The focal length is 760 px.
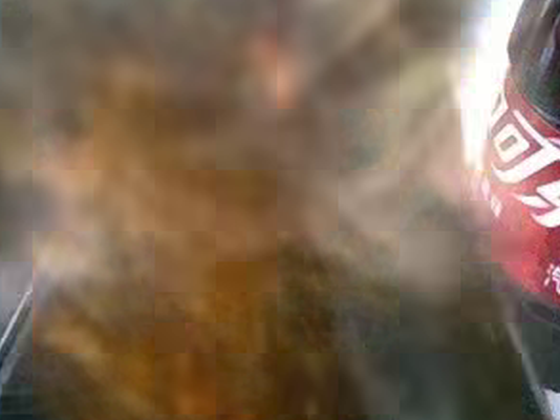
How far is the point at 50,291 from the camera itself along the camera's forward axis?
74 mm

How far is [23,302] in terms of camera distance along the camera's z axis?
0.072 m

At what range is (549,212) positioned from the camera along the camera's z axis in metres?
0.136

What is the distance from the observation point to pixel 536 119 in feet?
0.436

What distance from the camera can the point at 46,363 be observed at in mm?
72
